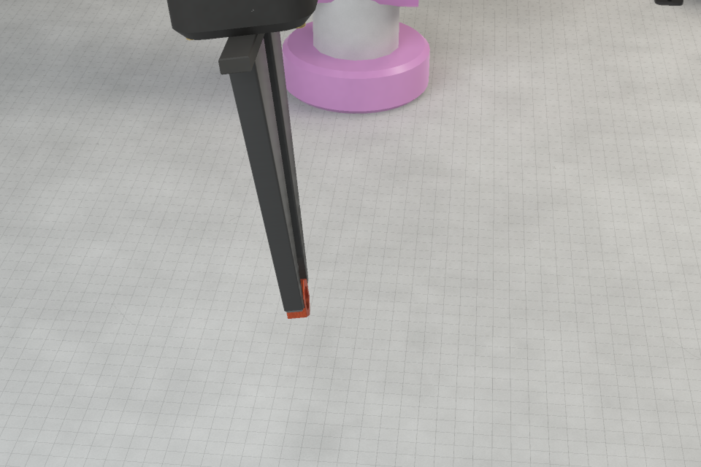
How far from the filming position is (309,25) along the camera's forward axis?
110.4cm

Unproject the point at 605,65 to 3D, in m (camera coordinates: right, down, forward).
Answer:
(0.208, -0.137, 1.127)

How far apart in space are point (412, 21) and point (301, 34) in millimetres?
148

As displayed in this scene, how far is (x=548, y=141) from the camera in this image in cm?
101.4

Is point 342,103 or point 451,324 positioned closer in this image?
point 451,324

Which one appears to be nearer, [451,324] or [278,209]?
[278,209]

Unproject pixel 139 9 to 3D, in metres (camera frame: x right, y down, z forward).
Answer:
(-0.186, -0.198, 1.218)

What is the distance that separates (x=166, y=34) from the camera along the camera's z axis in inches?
46.12

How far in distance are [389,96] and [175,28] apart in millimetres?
532

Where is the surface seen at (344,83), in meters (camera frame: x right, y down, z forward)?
(-0.005, -0.112, 1.032)

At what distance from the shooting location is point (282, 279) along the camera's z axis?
573 millimetres

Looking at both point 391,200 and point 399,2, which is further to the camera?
point 399,2

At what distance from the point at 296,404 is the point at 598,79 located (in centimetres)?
47.2

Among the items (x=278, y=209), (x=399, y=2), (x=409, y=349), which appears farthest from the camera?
(x=399, y=2)

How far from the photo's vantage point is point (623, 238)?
2.952 feet

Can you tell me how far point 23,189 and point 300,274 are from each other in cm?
40.4

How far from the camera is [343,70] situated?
40.63 inches

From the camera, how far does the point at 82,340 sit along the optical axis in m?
0.80

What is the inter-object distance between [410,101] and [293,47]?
10.0 centimetres

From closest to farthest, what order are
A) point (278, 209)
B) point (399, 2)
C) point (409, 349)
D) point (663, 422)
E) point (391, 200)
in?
point (278, 209), point (663, 422), point (409, 349), point (391, 200), point (399, 2)

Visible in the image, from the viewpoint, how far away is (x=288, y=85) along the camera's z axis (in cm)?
106.9

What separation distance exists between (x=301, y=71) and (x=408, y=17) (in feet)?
0.64

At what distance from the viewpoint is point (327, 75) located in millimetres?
1033
